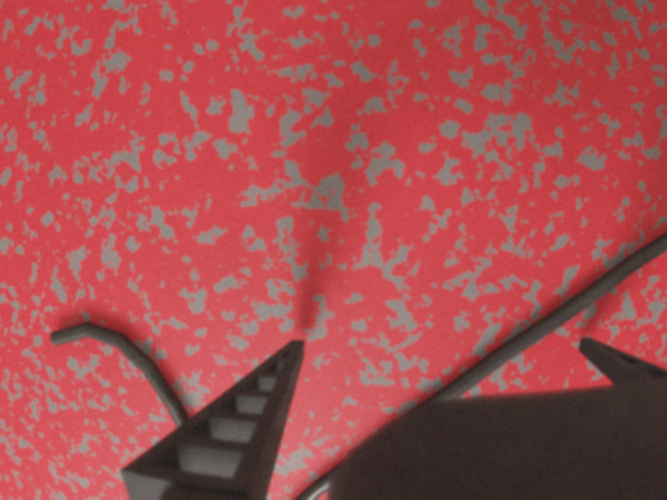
**Is the surface at (x=129, y=207) more distant from the camera than 3.4 inches? Reply YES or NO.**
YES.

**Work out how far the surface at (x=29, y=329) is from the camera's viewpoint. (in inches)**
Around 5.3 inches.

**Estimate depth: the surface at (x=120, y=52). (in inches)**
Around 4.6 inches.

**Is the surface at (x=27, y=367) nearer the camera than the surface at (x=88, y=46) is? Reply YES or NO.**
NO.

**So how far away from us is the surface at (x=450, y=67) in this picture? (in inches)**
Around 4.4 inches.

**is the surface at (x=425, y=215) closer than 2.4 inches to the camera
Reply YES or NO.**
NO.

